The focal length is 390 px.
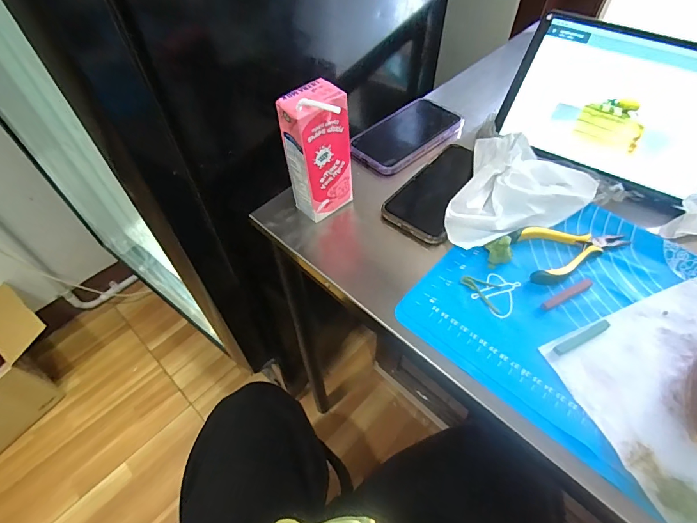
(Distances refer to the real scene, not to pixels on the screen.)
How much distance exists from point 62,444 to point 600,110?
1319 millimetres

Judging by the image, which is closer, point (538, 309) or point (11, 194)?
point (538, 309)

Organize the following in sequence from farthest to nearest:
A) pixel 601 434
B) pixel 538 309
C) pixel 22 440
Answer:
pixel 22 440
pixel 538 309
pixel 601 434

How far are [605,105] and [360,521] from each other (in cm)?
48.8

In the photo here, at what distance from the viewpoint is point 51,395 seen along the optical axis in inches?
40.43

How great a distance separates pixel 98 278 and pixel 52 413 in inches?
15.23

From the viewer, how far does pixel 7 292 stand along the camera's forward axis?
97.7cm

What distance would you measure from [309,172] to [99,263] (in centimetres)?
107.3

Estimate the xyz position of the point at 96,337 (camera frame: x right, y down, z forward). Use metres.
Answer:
(-0.756, 0.229, 1.169)

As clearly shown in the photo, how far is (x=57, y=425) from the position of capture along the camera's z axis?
101.6cm

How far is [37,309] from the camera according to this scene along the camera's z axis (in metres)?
1.096

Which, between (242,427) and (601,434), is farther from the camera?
(242,427)

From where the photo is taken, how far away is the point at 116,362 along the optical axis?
1.120 m

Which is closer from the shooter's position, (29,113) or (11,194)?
(29,113)

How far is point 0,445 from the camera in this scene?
0.957 metres

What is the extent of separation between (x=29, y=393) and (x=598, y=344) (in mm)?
1215

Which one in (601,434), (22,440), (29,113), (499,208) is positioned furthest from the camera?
(22,440)

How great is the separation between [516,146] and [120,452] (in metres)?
1.122

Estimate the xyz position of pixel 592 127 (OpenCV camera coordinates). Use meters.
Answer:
(0.285, -0.157, 0.455)

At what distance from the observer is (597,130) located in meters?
0.454

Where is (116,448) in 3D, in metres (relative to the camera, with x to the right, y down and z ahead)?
(-0.590, 0.475, 0.988)

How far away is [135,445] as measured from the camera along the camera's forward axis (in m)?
0.993

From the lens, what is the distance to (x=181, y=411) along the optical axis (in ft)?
3.396
